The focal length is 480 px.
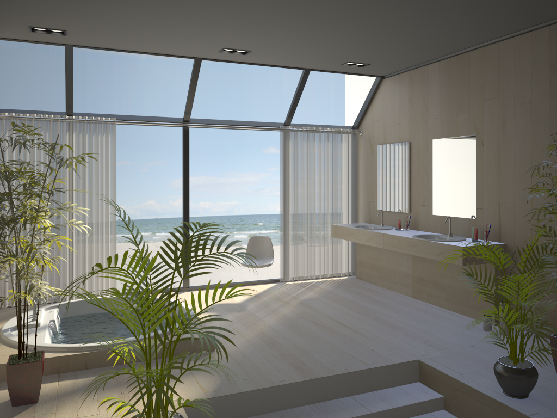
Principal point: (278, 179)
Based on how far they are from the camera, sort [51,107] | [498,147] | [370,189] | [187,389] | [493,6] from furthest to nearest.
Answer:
[51,107] → [370,189] → [498,147] → [493,6] → [187,389]

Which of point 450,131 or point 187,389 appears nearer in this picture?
point 187,389

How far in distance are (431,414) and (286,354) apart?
44.5 inches

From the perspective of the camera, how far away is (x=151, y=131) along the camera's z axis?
1588cm

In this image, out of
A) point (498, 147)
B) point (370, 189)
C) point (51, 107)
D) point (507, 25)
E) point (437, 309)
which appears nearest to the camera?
point (507, 25)

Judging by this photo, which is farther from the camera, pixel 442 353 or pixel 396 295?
pixel 396 295

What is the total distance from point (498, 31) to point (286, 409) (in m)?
3.72

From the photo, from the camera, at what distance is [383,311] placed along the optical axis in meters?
5.06

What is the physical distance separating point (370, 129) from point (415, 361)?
366 cm

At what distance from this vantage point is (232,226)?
16.6m

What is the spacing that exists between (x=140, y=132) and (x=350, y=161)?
1060cm

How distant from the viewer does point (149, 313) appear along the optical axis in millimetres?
2340

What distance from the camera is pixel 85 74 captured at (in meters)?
15.0

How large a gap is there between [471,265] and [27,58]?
1384cm

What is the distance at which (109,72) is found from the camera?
50.4 feet

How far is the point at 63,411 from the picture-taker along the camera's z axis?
2.89 m

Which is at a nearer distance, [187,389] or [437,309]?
[187,389]

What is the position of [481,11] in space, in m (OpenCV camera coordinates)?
(1.66, -1.37, 3.93)

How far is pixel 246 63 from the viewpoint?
18.4ft

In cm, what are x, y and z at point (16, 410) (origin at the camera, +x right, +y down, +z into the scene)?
(-158, 139, 290)

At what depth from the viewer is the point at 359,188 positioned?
22.7 feet

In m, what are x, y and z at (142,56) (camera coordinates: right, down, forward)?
(-4.45, -4.04, 15.79)

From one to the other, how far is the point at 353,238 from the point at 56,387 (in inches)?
150
